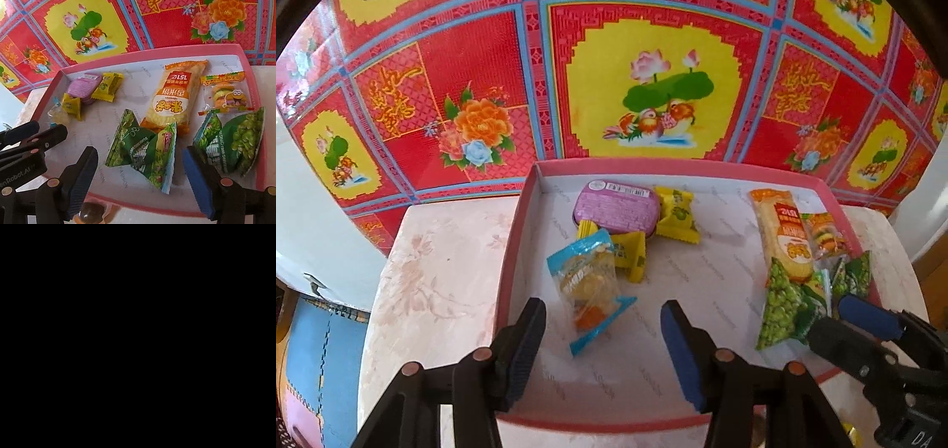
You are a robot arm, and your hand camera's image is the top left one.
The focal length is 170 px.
Can you measure pixel (221, 2) to the rice cracker pack at (174, 97)? I need it in millimetres. Tell me briefly. Answer: They're about 112 millimetres apart.
In this picture, how far from the camera is the rice cracker pack at (174, 97)? I need it in millimetres. Tell me briefly. Answer: It's roughly 159 millimetres from the lens.
Find the distance between pixel (66, 172) and the green pea packet at (143, 154). I need it in millimetres. Tell me briefly. Answer: Estimated: 61 millimetres.
Which is farther away in this picture, the green pea packet at (143, 154) or pixel (71, 200)? Tell me briefly. Answer: That would be the green pea packet at (143, 154).
